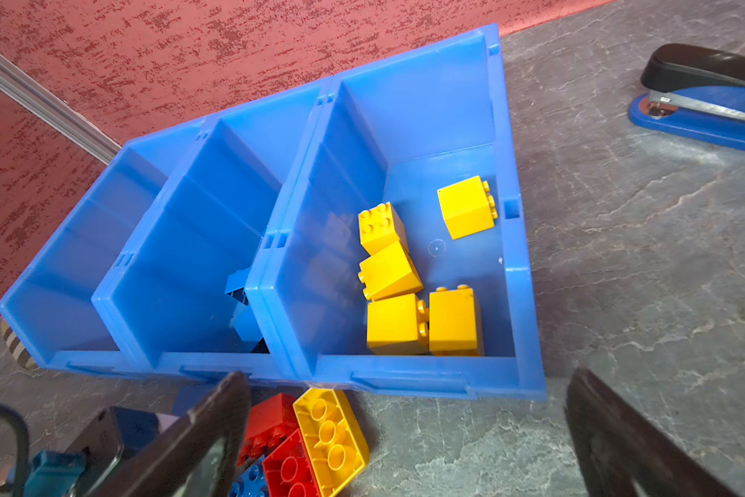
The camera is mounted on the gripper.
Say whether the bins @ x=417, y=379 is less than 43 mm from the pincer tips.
no

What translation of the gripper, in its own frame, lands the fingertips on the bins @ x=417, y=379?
right 7 mm, then down 73 mm, then forward 60 mm

